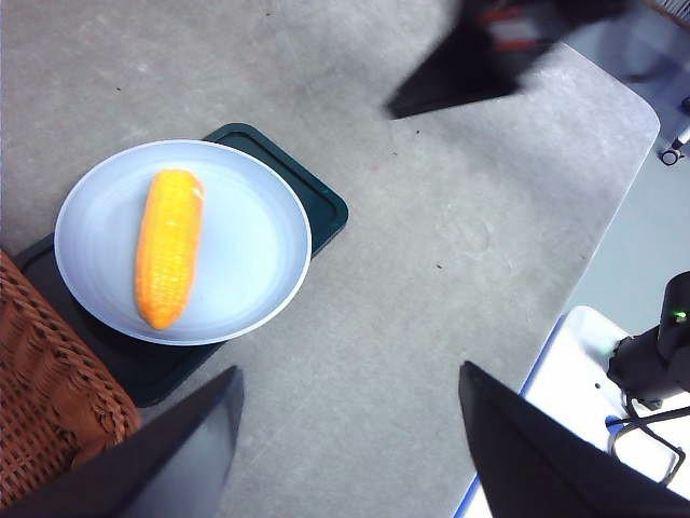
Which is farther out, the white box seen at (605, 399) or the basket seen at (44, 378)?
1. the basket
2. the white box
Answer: 2.
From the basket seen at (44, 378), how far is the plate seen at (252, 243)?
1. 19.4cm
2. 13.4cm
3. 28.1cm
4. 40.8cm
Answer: 1.
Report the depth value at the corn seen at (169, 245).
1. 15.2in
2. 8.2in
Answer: 1.
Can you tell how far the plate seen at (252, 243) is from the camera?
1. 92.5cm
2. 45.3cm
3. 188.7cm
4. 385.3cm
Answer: 2.
